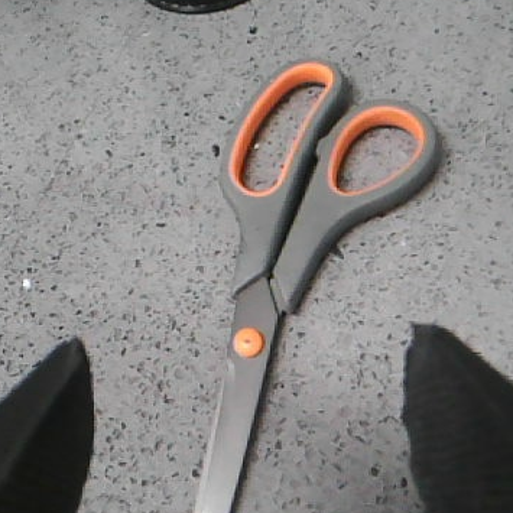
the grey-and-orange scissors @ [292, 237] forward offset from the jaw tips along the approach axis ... 5 inches
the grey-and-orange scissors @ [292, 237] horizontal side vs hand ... right
